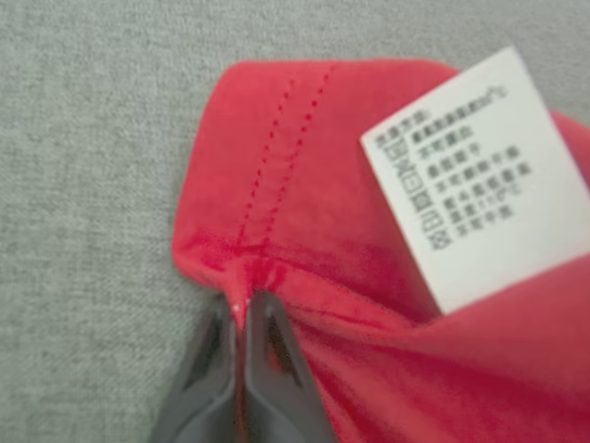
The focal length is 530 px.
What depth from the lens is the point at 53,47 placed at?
12.3 cm

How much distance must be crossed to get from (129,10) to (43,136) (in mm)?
49

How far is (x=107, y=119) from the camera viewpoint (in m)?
0.115

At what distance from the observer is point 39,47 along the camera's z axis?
0.401ft

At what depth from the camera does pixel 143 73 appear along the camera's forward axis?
0.127 m

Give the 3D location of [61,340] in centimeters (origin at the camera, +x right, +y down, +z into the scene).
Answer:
(-4.0, 2.0, 8.5)

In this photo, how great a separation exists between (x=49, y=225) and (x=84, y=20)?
0.202 ft

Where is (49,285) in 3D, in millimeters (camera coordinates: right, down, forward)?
(-44, 11, 90)

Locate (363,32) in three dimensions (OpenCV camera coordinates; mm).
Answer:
(20, -55, 165)

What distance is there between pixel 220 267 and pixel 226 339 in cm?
1.8

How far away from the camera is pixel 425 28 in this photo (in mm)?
177

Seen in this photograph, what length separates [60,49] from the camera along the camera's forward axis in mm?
124

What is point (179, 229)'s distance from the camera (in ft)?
0.340

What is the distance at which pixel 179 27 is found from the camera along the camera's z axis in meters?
0.140

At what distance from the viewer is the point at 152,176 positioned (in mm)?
110

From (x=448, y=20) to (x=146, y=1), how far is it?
99 millimetres
